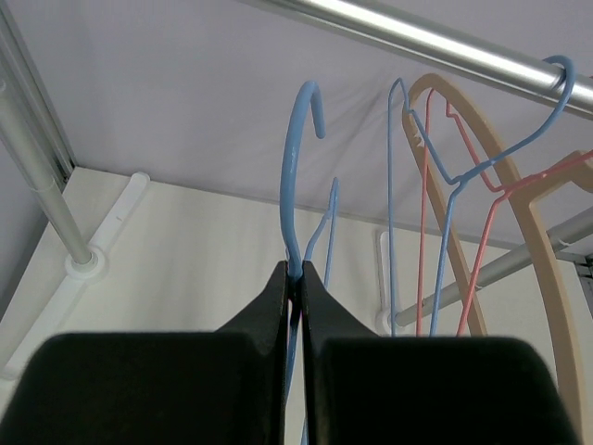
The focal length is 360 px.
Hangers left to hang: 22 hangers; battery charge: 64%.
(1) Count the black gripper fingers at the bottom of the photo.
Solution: Two.
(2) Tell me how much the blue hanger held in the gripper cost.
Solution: Can't tell from the photo.
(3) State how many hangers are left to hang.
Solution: 22 hangers.
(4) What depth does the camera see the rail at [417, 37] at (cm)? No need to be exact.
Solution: 18 centimeters
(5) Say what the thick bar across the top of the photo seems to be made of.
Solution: It seems to be made of shiny metal.
